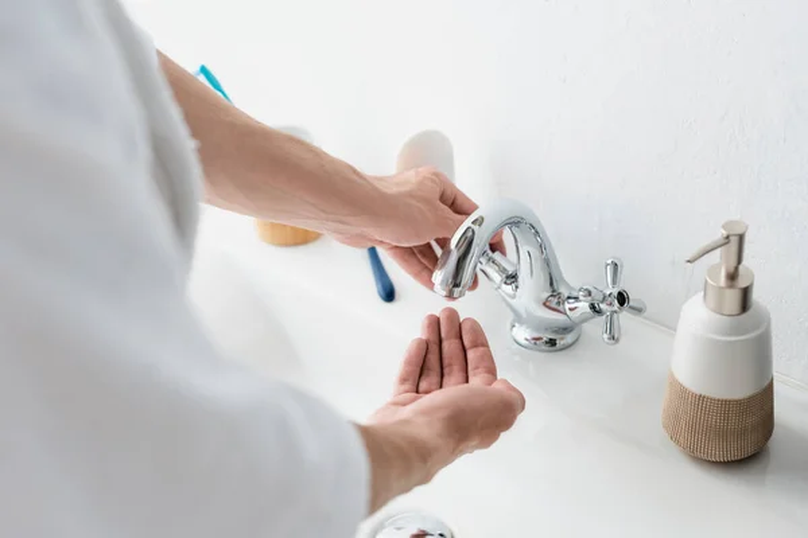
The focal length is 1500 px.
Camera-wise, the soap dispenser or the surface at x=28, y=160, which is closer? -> the surface at x=28, y=160
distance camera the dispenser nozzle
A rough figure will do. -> about 102 centimeters
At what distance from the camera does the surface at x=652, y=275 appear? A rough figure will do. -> about 117 centimeters
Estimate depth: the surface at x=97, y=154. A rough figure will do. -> about 72 centimeters
